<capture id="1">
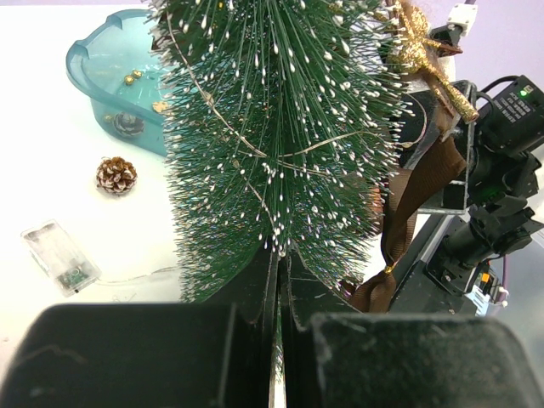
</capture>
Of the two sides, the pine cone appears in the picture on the left.
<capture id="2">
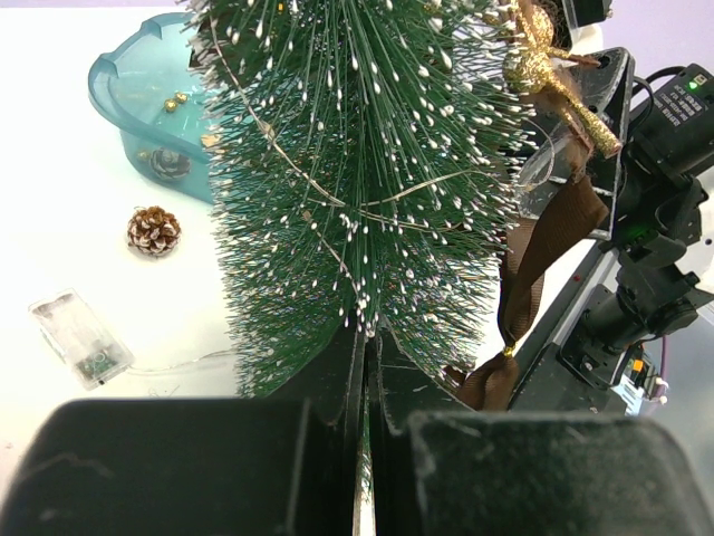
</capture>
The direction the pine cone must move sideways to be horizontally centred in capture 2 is right.
